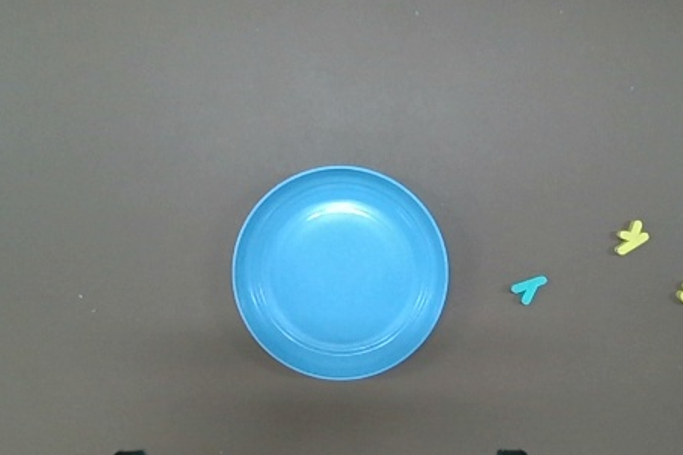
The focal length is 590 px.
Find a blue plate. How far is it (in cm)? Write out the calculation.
Pixel: (341, 277)
Opposite edges: (233, 273), (447, 273)
Span in pixels = 447 - 233 = 214 px
Physical span: about 19.7 cm
Distance = focal length * physical span / span in pixels = 590 * 19.7 / 214 = 54.3 cm
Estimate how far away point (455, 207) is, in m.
0.563
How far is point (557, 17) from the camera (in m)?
0.553
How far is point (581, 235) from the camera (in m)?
0.566
